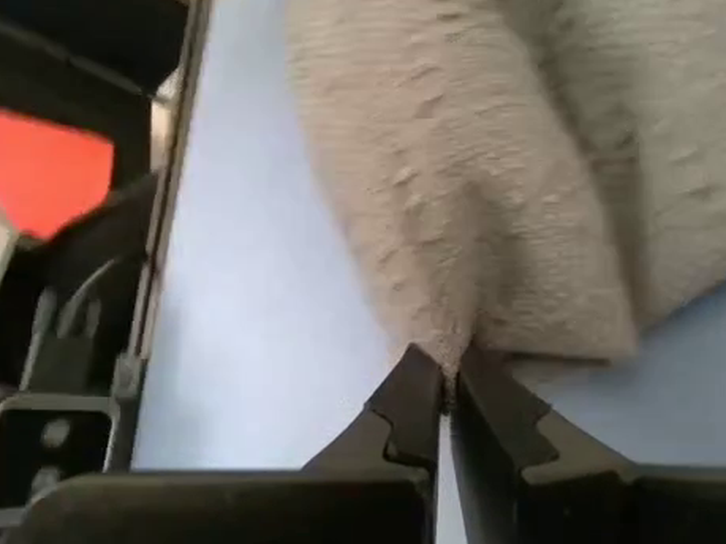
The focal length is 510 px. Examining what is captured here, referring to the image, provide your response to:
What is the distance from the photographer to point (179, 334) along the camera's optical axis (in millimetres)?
208

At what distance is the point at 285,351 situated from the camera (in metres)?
0.165

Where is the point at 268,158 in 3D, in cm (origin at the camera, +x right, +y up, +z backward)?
(-3.5, 4.2, -19.3)

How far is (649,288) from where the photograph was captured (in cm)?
9.9

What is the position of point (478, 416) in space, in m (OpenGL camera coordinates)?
(0.017, -0.021, -0.074)

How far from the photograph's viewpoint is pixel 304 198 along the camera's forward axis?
175mm

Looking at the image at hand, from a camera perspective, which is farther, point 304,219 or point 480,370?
point 304,219

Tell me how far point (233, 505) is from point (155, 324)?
204mm

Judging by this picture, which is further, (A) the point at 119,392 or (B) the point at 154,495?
(A) the point at 119,392

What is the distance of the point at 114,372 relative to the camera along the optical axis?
22.7 cm

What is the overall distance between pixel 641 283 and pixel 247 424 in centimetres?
12.6

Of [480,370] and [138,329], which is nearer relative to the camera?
[480,370]

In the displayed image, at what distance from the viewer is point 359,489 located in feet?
0.111

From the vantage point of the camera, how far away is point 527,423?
6.9cm

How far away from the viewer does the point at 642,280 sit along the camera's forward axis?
0.100 meters

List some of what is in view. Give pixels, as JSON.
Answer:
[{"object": "cloth", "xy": [446, 277]}]

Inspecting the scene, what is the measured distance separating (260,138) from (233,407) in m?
0.101

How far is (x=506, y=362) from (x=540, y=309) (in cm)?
1.5
